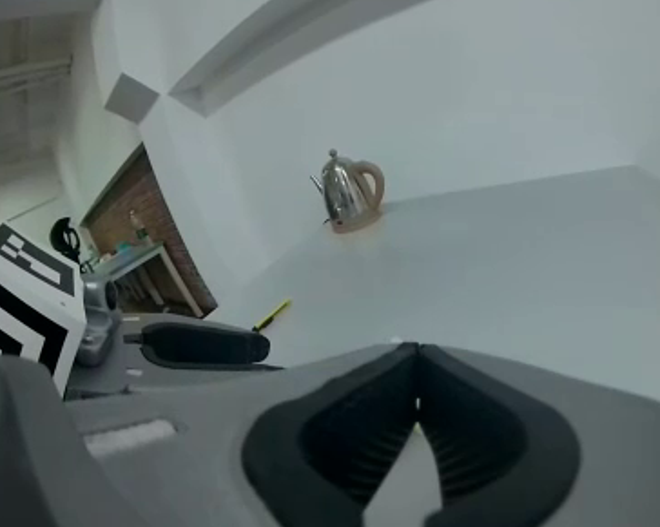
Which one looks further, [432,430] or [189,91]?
[189,91]

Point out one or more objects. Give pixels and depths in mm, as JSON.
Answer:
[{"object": "metal kettle", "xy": [350, 189], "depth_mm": 758}]

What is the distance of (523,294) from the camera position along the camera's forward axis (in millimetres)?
294

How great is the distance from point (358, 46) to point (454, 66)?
11.55 inches

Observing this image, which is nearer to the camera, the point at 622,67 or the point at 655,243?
the point at 655,243

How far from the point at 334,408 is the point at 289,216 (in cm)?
116.4

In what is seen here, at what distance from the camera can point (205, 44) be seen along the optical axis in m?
0.78

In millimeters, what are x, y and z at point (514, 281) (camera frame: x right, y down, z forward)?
(244, 33, 320)

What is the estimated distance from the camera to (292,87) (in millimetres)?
847

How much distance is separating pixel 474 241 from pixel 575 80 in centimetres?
50.0

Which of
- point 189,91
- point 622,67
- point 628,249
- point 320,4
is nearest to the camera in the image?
point 628,249

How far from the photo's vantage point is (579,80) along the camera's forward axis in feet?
1.24

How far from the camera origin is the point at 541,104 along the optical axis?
46.6cm

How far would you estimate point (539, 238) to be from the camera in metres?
0.37

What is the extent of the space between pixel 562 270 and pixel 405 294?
234 millimetres

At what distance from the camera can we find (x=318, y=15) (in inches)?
25.79

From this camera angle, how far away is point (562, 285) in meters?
0.27

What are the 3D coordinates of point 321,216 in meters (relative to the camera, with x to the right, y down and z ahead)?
(-0.036, -0.183, 1.094)
